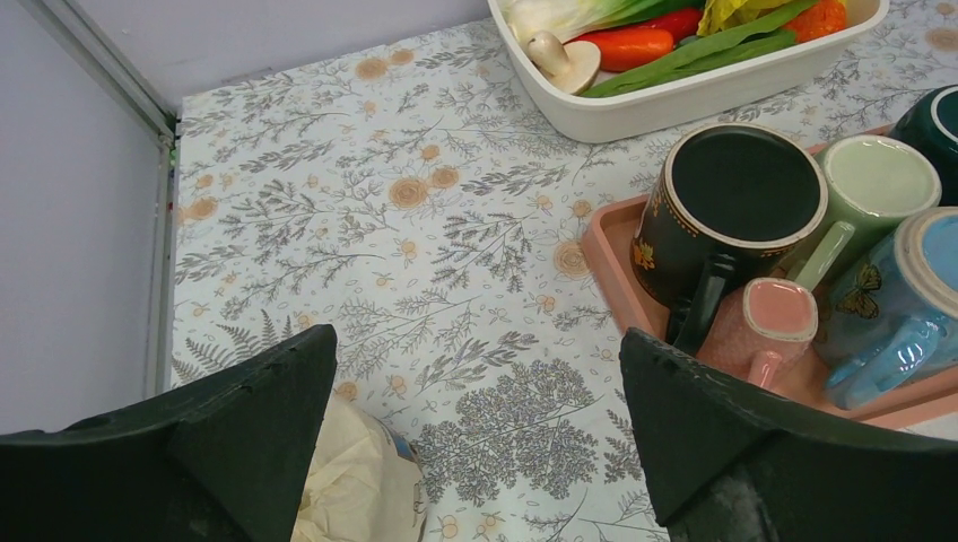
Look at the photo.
(1) Would moving the gripper 20cm in its pointing direction leave it still before the mug @ [737, 203]?
Solution: No
(2) Would moving the gripper 4cm in its pointing direction leave it still before the small cup @ [766, 318]?
Solution: Yes
(3) Is the target, the mug @ [737, 203], left or right of where the fingers are? Reply in plain English.
Solution: From the hand's current position, the mug @ [737, 203] is to the right.
(4) If I wanted my jaws lined up with the small cup @ [766, 318], how far would I slide sideways in cm? Reply in plain English.
Solution: The lateral shift required before the jaws line up with the small cup @ [766, 318] is 17.6cm to the right.
